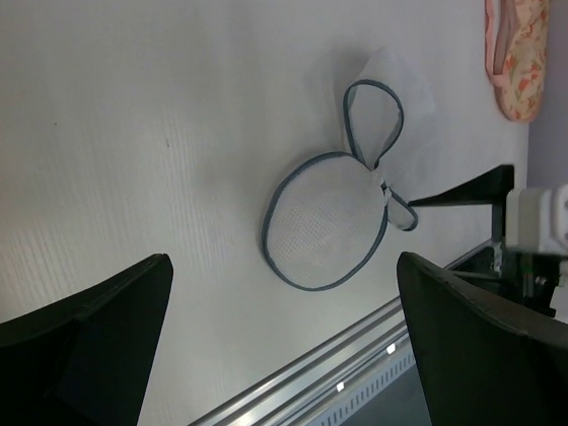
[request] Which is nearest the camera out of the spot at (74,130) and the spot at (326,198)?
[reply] spot at (74,130)
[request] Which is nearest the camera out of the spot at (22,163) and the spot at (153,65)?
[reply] spot at (22,163)
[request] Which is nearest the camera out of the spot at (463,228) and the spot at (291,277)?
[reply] spot at (291,277)
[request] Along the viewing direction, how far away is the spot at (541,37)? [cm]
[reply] 73
